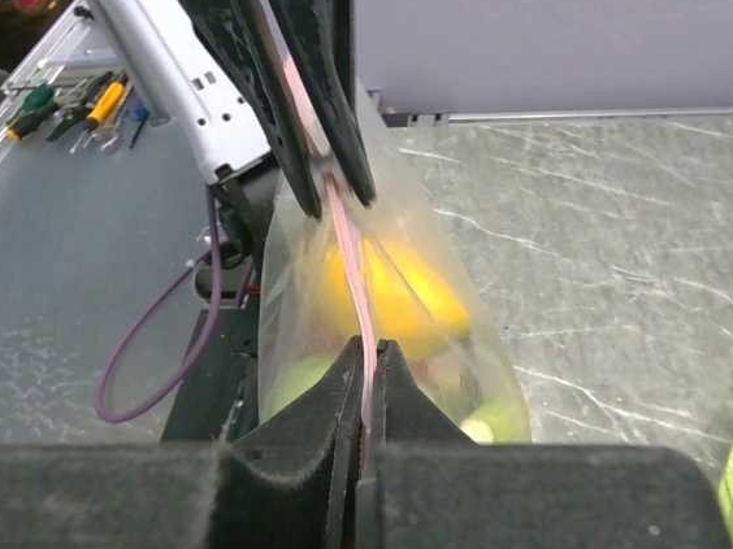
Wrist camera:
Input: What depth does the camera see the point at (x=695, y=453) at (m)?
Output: 0.398 m or so.
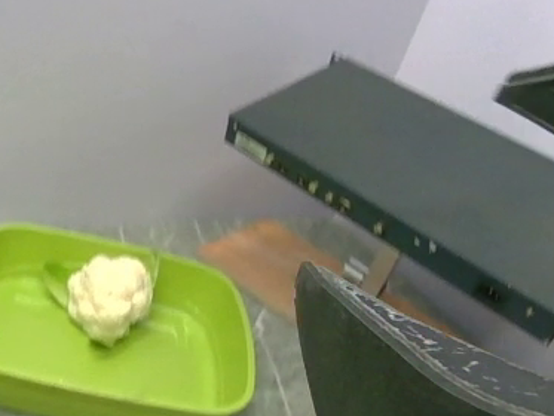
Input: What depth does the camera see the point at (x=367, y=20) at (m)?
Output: 1.139 m or so.
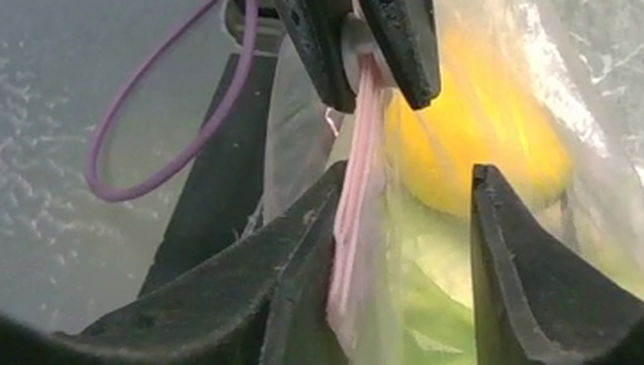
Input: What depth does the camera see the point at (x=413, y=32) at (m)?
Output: 0.132 m or so.
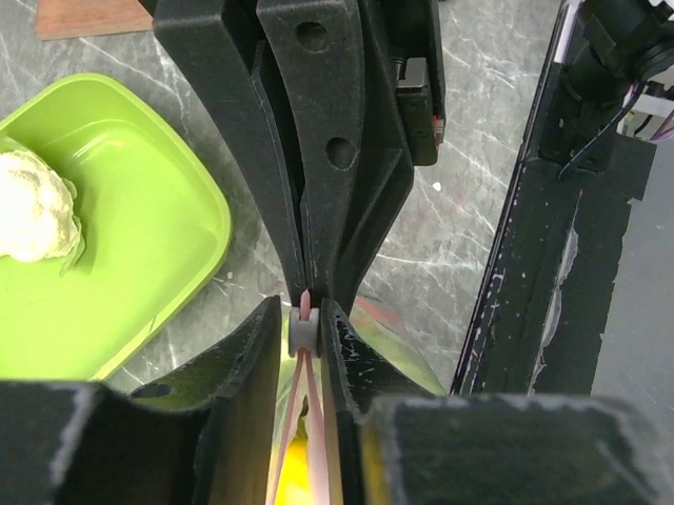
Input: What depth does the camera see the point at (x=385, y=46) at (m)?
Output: 0.124 m or so.
